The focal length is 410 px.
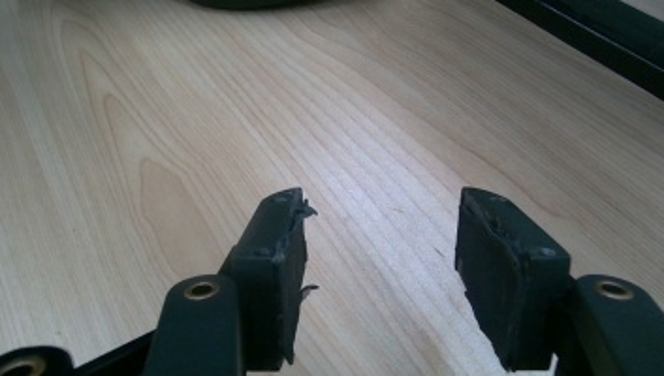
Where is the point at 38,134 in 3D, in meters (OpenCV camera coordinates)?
(-0.162, -0.030, 0.232)

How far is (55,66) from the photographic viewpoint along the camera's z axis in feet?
0.85

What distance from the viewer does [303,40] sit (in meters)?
0.24

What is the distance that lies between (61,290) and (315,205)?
0.12 metres

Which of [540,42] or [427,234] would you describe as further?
[540,42]

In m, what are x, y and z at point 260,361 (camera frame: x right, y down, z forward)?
(-0.013, 0.033, 0.076)

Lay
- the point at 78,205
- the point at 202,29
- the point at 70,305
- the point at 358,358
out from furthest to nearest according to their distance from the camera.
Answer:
the point at 202,29, the point at 78,205, the point at 70,305, the point at 358,358

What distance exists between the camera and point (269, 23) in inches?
9.81

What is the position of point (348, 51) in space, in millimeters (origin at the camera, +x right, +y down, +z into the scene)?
(10, -75, 227)

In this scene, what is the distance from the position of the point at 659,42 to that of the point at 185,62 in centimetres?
24.5

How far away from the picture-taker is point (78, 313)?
17.4cm

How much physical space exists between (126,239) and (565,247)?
18.7cm

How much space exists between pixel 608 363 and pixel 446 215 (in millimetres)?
116

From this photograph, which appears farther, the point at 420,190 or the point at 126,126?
the point at 126,126

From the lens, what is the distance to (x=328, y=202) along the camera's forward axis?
0.18 meters

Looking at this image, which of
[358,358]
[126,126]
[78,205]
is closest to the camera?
[358,358]

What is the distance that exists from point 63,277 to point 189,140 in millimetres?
84

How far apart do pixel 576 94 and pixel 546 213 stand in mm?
67

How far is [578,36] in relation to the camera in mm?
201

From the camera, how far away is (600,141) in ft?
0.57

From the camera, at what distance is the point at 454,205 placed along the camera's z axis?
171 mm

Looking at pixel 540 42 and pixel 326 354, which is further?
pixel 540 42

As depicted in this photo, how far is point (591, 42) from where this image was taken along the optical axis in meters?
0.20
